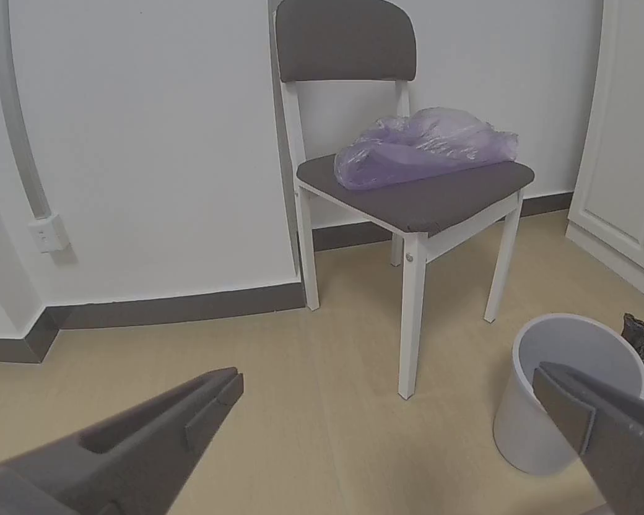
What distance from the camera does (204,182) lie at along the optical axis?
0.729 m

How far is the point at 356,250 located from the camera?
1.156 metres

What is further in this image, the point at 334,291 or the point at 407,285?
the point at 334,291

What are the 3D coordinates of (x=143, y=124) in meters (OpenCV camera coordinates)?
(-0.404, -0.278, 0.641)

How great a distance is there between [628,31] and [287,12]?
1.017m

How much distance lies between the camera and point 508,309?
0.818 m

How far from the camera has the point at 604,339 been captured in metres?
0.433

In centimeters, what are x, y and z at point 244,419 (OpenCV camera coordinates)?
(-17.1, 34.5, 66.4)

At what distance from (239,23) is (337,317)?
0.751 meters

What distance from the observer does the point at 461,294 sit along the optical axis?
902mm

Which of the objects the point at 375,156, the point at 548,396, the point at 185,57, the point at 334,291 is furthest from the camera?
the point at 334,291

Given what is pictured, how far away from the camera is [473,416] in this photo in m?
0.592

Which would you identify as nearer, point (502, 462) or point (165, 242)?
point (502, 462)

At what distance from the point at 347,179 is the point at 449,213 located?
0.169 meters

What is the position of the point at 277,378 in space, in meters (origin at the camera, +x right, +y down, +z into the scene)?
(-0.109, 0.282, 0.746)

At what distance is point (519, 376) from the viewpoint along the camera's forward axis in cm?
40.4

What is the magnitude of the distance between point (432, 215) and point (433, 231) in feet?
0.076

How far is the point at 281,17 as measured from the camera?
529 mm

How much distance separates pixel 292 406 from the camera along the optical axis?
0.682 meters

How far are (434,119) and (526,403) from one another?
0.558 metres

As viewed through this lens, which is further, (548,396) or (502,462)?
(502,462)

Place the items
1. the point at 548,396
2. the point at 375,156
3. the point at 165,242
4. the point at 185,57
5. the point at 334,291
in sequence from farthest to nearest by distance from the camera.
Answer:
the point at 334,291, the point at 165,242, the point at 185,57, the point at 375,156, the point at 548,396

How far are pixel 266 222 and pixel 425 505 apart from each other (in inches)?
26.84
